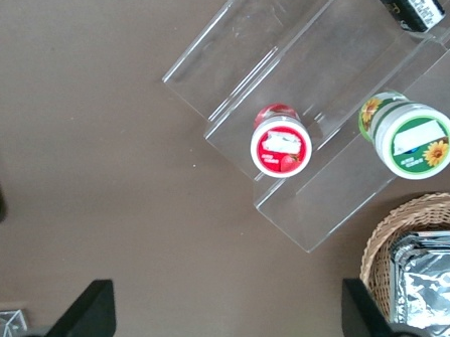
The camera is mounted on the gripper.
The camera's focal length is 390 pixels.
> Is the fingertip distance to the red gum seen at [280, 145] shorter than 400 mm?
yes
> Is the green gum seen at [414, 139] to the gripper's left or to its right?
Hmm, right.
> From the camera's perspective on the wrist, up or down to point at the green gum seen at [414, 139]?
Camera frame says up.
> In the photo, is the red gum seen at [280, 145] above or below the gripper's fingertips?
In the photo, the red gum seen at [280, 145] is above the gripper's fingertips.
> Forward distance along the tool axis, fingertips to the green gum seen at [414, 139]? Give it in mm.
128 mm or so.
